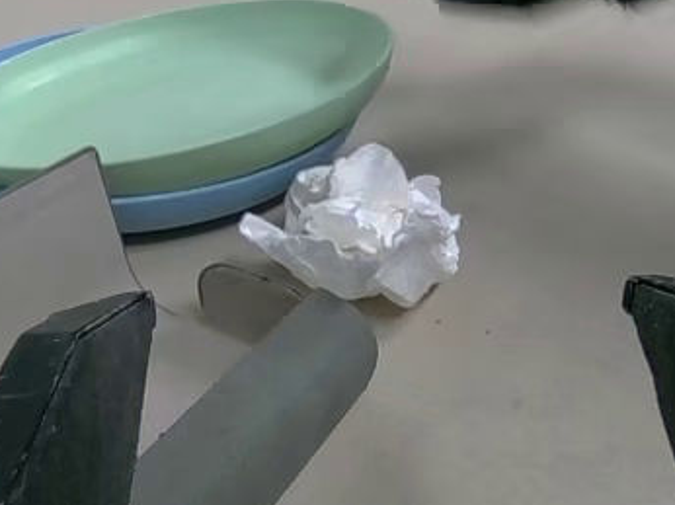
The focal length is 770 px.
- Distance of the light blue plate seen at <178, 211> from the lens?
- approximately 10.5 in
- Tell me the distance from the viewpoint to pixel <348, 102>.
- approximately 11.3 in
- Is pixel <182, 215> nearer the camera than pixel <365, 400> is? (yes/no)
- no
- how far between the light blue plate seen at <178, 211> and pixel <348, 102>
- approximately 3.0 in
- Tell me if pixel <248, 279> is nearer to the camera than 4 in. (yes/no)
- no
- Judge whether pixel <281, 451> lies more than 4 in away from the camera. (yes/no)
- yes
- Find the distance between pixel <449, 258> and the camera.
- approximately 9.3 in
